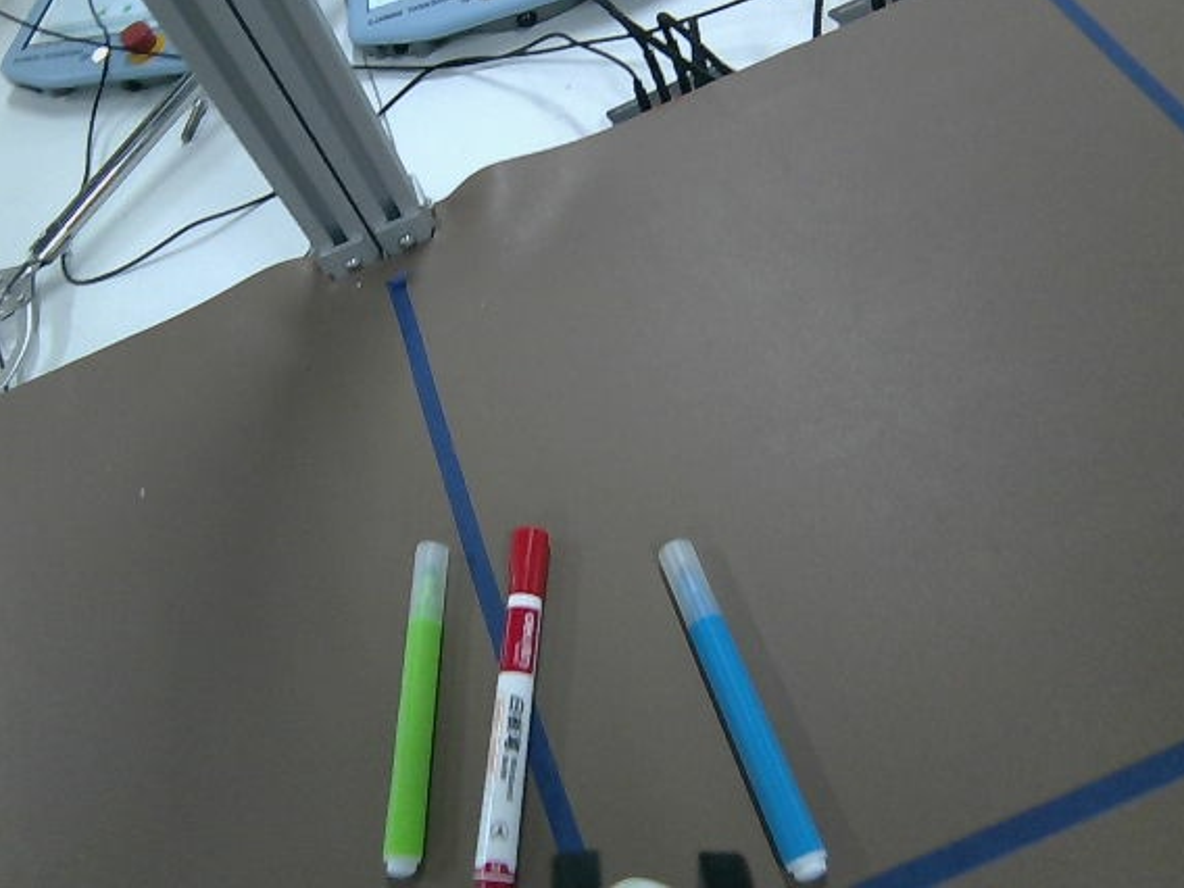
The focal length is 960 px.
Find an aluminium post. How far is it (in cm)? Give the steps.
Pixel: (294, 88)
Edges: (206, 92), (322, 14)
Apparent span = √((322 − 206)² + (92 − 14)²) = 140 px
True span ≈ 6.4 cm
Depth = focal length × true span ÷ apparent span = 960 × 6.4 ÷ 140 = 43.9 cm
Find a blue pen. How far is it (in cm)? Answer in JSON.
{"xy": [738, 705], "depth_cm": 37.2}
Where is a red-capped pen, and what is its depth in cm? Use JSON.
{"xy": [515, 713], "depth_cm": 39.0}
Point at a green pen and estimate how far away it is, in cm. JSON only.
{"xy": [411, 713], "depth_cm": 40.2}
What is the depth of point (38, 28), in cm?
91.6
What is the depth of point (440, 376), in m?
0.502
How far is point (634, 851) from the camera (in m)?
0.366
